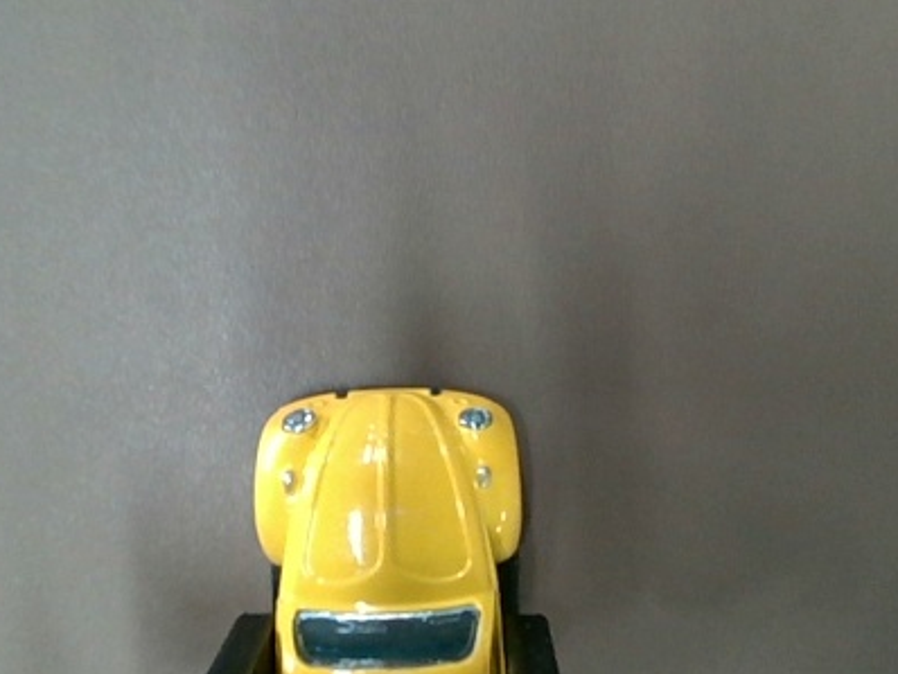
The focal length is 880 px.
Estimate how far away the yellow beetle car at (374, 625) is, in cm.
13.8
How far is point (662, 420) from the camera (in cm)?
17.2
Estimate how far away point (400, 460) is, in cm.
14.4
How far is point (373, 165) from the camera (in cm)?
17.1
